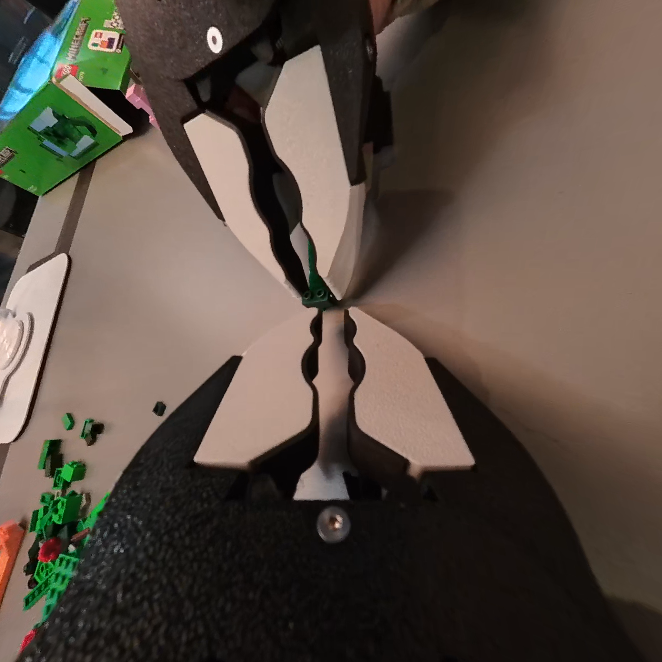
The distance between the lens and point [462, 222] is 0.135 m.
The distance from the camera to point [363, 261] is 0.155 m.
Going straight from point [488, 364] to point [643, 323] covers 0.050 m.
